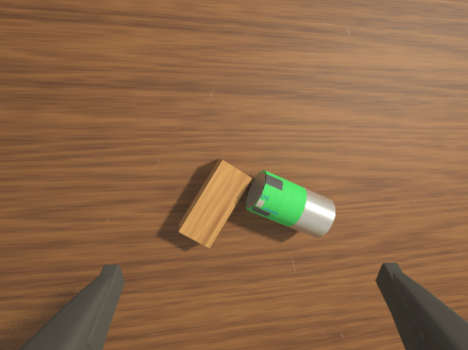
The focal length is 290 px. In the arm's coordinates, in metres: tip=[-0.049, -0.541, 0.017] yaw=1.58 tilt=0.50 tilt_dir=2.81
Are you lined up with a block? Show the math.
Block: at (214, 203)
Where the gripper would land: (214, 204)
Error right in the picture ≈ 0.000 m
Error up in the picture ≈ 0.001 m
Picture right, in the arm's axes = (cos(yaw), sin(yaw)) = (cos(1.58), sin(1.58)) = (-0.009, 1.000)
Picture up, in the arm's axes = (-sin(yaw), cos(yaw)) = (-1.000, -0.009)
Move = error right · picture right + error up · picture up = 0.000 · (-0.009, 1.000) + 0.001 · (-1.000, -0.009) = (-0.001, 0.000) m
Target = tip + move = (-0.049, -0.541) + (-0.001, 0.000) = (-0.050, -0.541) m
Distance to move = √((-0.001)² + 0.000²) = 0.001 m
Lined up (within 0.02 m)? 0.001 < 0.02, so yes
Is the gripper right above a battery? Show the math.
Battery: at (290, 205)
Where the gripper would land: (214, 204)
Error right in the picture ≈ 0.053 m
Error up in the picture ≈ 0.001 m
Picture right, in the arm's axes = (cos(yaw), sin(yaw)) = (cos(1.58), sin(1.58)) = (-0.009, 1.000)
Picture up, in the arm's axes = (-sin(yaw), cos(yaw)) = (-1.000, -0.009)
Move = error right · picture right + error up · picture up = 0.053 · (-0.009, 1.000) + 0.001 · (-1.000, -0.009) = (-0.001, 0.053) m
Target = tip + move = (-0.049, -0.541) + (-0.001, 0.053) = (-0.050, -0.488) m
Distance to move = √((-0.001)² + 0.053²) = 0.053 m
Lined up (within 0.02 m)? 0.053 ≥ 0.02, so no
